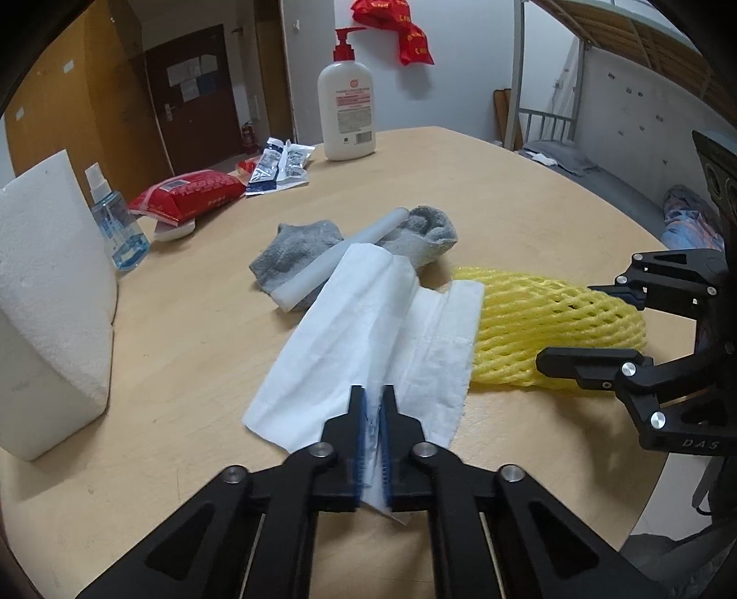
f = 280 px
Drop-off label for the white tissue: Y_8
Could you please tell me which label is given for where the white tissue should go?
The white tissue should go to the drop-off labelled Y_8.
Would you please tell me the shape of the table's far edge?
Curved and rounded
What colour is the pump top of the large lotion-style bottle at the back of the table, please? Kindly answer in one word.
Red
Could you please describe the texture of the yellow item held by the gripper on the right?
Net-like mesh
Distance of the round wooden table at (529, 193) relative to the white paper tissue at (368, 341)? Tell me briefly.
approx 29.9 centimetres
